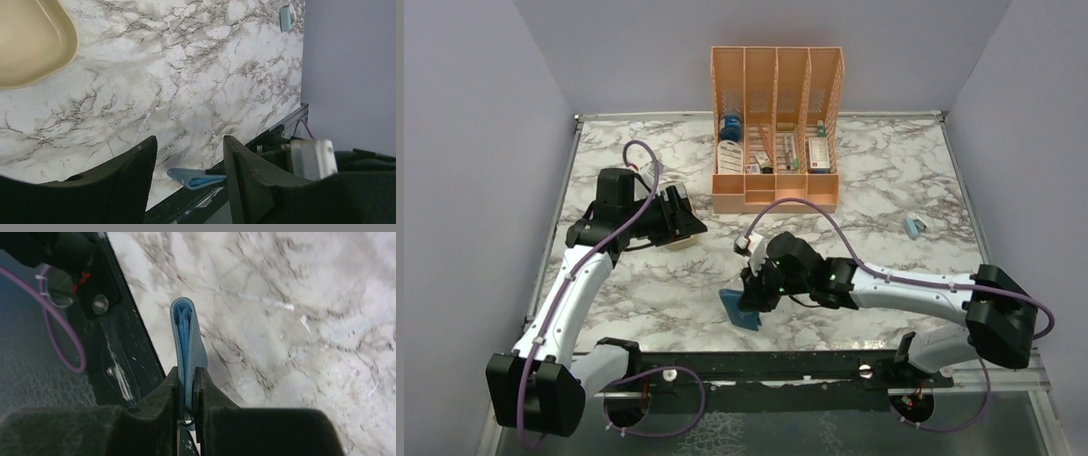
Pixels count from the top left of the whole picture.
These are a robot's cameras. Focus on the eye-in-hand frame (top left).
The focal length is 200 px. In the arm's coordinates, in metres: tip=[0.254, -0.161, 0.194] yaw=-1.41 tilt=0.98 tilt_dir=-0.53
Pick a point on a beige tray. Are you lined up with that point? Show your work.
Beige tray: at (28, 42)
Going straight down, the gripper lands at: (101, 110)
Offset right in the picture: about -0.070 m
Offset up in the picture: about 0.082 m
Picture right, in the arm's axes = (cos(yaw), sin(yaw)) = (cos(-1.41), sin(-1.41)) = (0.160, -0.987)
Picture up, in the arm's axes = (-sin(yaw), cos(yaw)) = (0.987, 0.160)
Move = offset right * picture right + offset up * picture up = -0.070 * (0.160, -0.987) + 0.082 * (0.987, 0.160) = (0.070, 0.082) m
Target = tip + move = (0.254, -0.161) + (0.070, 0.082) = (0.324, -0.079) m
Distance to move = sqrt(0.070^2 + 0.082^2) = 0.108 m
Lined up (within 0.02 m)? 0.108 >= 0.02, so no
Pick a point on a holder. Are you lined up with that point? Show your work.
Holder: at (194, 178)
Going straight down, the gripper lands at: (101, 110)
Offset right in the picture: about 0.073 m
Offset up in the picture: about -0.087 m
Picture right, in the arm's axes = (cos(yaw), sin(yaw)) = (cos(-1.41), sin(-1.41)) = (0.160, -0.987)
Picture up, in the arm's axes = (-sin(yaw), cos(yaw)) = (0.987, 0.160)
Move = offset right * picture right + offset up * picture up = 0.073 * (0.160, -0.987) + (-0.087) * (0.987, 0.160) = (-0.074, -0.086) m
Target = tip + move = (0.254, -0.161) + (-0.074, -0.086) = (0.180, -0.247) m
Distance to move = sqrt((-0.074)^2 + (-0.086)^2) = 0.113 m
Lined up (within 0.02 m)? 0.113 >= 0.02, so no
